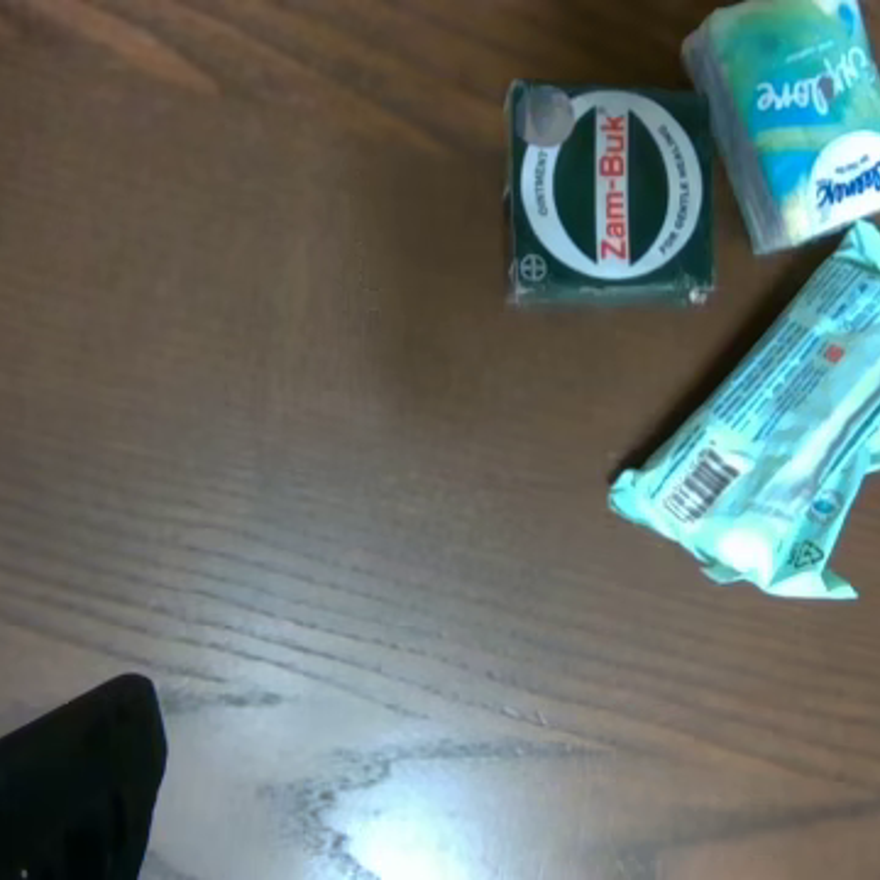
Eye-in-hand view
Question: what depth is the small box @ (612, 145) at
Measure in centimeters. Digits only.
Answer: 23.8

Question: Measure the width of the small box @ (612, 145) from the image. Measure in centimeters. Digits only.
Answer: 6.2

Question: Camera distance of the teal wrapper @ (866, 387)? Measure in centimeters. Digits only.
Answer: 24.1

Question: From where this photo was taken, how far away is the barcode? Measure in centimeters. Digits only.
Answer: 24.4

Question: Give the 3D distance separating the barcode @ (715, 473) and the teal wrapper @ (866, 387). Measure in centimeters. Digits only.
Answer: 5.3

